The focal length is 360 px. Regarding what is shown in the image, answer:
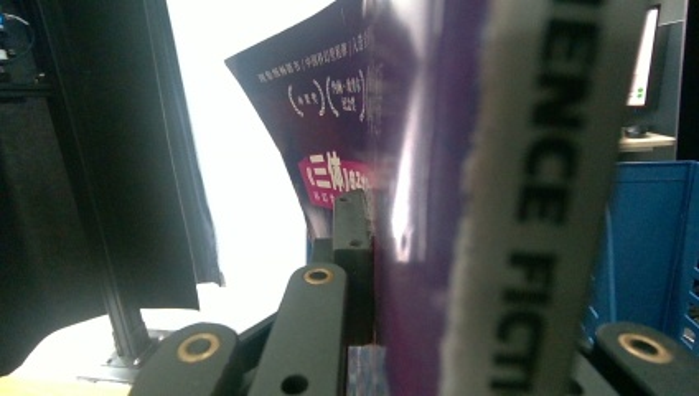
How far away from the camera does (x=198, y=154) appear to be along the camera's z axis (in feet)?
5.520

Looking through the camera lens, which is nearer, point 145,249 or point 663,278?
point 663,278

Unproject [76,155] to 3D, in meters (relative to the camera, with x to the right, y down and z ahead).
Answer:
(-0.932, -0.143, 1.218)

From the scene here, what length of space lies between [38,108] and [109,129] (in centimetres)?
21.0

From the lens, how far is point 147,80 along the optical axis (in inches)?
48.06

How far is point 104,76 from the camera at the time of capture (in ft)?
3.975

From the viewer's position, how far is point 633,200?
256 mm

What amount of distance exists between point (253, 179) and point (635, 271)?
1602 mm

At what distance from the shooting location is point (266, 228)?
179.0 centimetres

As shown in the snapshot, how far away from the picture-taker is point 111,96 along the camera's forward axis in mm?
1227

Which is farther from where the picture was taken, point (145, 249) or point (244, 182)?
point (244, 182)

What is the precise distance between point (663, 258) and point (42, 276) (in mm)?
1630

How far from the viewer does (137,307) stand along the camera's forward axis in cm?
143.0

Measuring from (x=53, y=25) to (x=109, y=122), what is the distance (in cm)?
32.4

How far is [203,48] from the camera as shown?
149.9 cm

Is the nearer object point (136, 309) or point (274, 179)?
point (136, 309)

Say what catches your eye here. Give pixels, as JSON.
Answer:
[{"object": "book", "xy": [429, 205]}]

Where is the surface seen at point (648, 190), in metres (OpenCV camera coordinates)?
(0.214, -0.005, 0.254)
